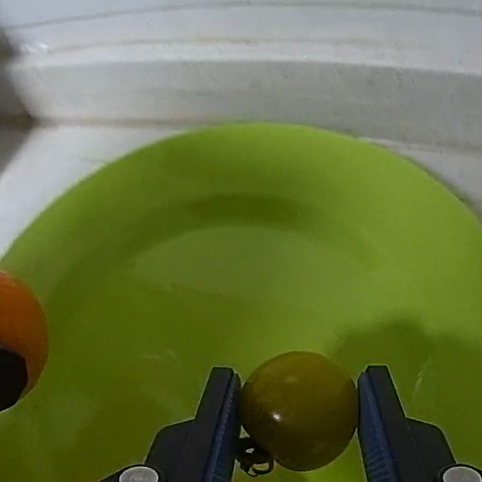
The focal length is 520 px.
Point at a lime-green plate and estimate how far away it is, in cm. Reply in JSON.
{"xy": [237, 246], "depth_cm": 20.6}
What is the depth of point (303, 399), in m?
0.11
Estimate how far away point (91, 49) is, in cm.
24.2
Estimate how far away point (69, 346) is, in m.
0.19
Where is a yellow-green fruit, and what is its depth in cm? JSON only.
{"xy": [298, 405], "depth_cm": 11.0}
